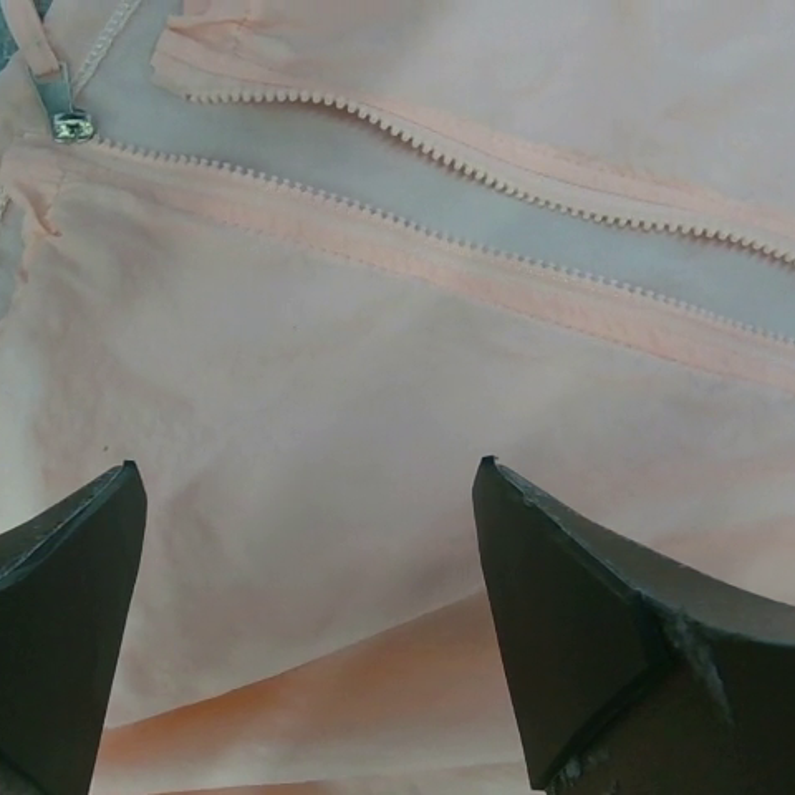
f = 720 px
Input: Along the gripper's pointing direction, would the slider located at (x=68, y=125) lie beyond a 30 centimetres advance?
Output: no
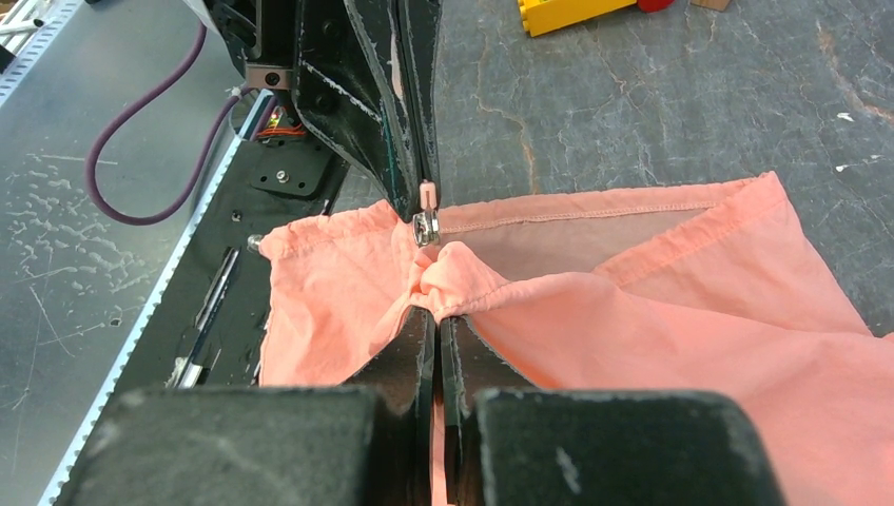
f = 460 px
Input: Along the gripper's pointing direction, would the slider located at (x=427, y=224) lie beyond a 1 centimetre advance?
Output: yes
